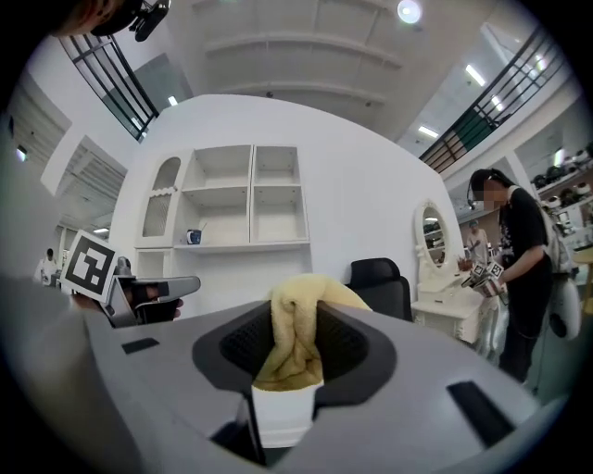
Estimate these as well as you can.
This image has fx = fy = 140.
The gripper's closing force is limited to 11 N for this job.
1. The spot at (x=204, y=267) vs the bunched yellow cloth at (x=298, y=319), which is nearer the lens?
The bunched yellow cloth at (x=298, y=319).
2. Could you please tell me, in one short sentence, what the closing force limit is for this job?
The closing force limit is 11 N.
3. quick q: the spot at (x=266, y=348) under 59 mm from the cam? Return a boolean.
False
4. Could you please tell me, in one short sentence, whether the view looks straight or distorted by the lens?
The view is strongly distorted by a wide fisheye lens, with dark corners.
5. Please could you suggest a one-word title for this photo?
Gripping
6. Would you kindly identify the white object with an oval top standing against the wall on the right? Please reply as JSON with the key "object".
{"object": "dressing table with mirror"}
